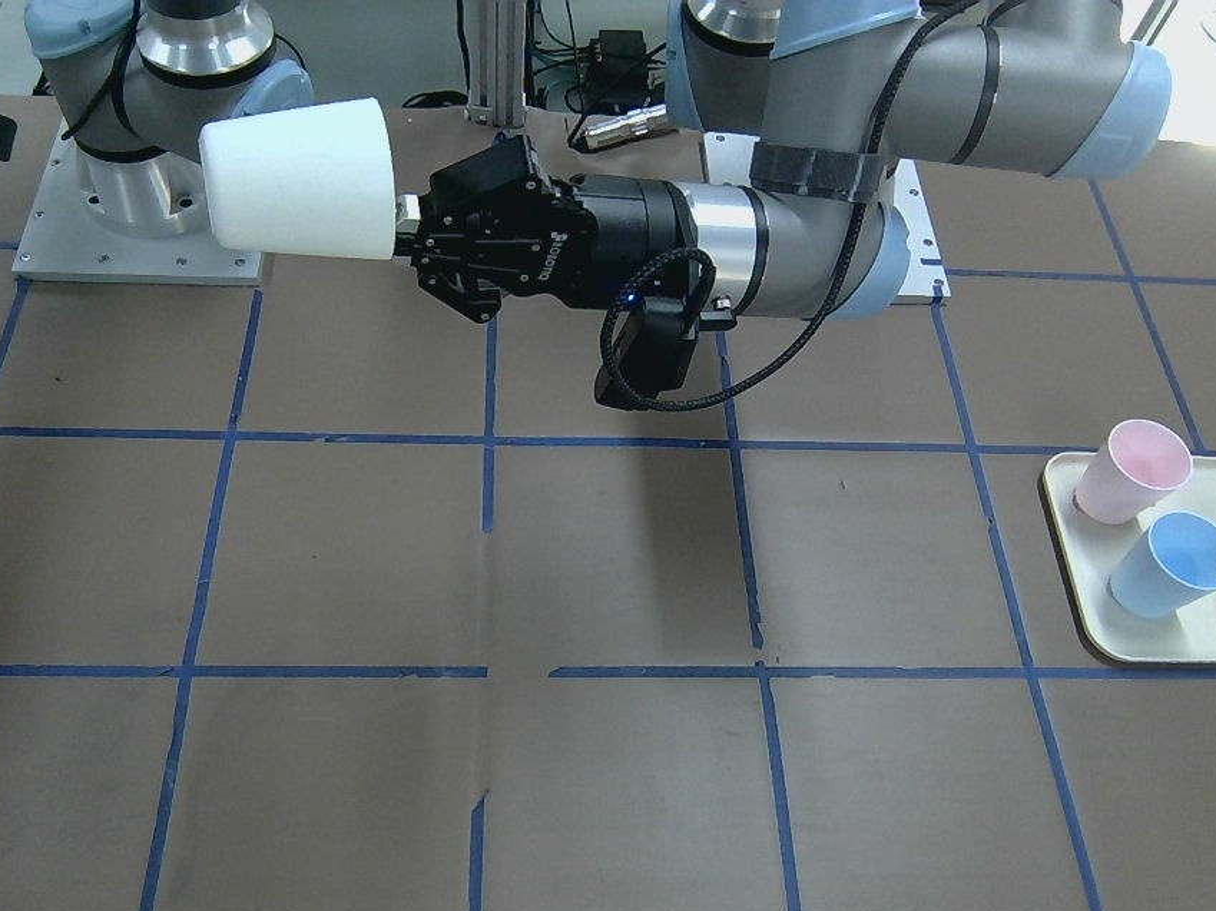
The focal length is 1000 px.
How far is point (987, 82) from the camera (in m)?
0.55
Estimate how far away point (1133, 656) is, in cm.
88.2
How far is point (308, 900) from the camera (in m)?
0.75
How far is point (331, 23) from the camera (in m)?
2.31
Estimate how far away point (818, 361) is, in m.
1.04
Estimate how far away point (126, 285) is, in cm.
104.1
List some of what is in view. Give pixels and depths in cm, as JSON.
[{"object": "pale green plastic cup", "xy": [311, 179], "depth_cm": 46.7}, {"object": "silver cylinder connector", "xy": [642, 122], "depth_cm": 118.0}, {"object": "pink plastic cup", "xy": [1139, 461], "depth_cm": 93.8}, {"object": "cream plastic tray", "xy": [1208, 576], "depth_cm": 87.3}, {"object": "aluminium frame post", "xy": [497, 29], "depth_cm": 109.2}]
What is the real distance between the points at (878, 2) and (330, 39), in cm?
208.0
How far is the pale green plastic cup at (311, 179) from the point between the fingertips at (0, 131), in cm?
15.4
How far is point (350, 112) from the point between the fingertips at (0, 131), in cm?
16.8
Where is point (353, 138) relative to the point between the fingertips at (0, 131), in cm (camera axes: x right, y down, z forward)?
17.0, 0.6, -0.5
